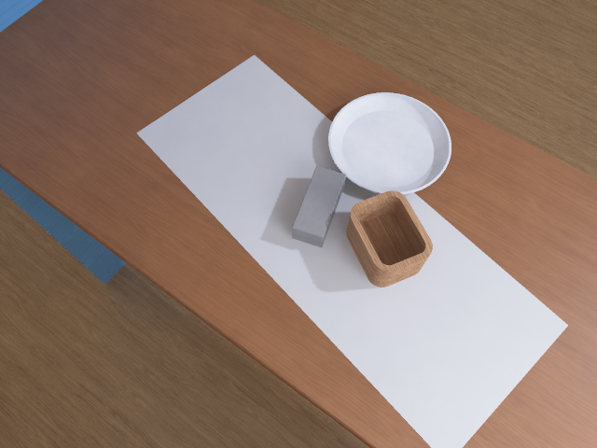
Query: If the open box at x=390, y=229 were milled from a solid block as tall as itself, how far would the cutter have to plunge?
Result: 5.4 centimetres
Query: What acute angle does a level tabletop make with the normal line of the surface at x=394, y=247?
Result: 90 deg
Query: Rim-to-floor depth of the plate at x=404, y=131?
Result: 1.8 centimetres
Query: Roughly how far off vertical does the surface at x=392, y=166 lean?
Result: 90 deg
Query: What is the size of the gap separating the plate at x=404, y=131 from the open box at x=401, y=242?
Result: 1.8 centimetres
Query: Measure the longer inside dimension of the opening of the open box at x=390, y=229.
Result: 9.0 centimetres
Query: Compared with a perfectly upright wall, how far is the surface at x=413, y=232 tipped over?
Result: 1 deg
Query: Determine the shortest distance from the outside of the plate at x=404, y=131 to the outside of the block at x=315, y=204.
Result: 0.6 centimetres
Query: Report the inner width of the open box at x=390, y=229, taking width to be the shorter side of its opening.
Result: 6.6 centimetres
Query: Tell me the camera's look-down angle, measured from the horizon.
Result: 64 deg
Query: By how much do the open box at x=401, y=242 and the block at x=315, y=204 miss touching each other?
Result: 2.5 centimetres
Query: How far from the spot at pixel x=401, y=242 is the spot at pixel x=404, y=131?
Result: 20.0 centimetres
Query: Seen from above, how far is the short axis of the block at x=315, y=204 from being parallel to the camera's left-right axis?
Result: 20 deg
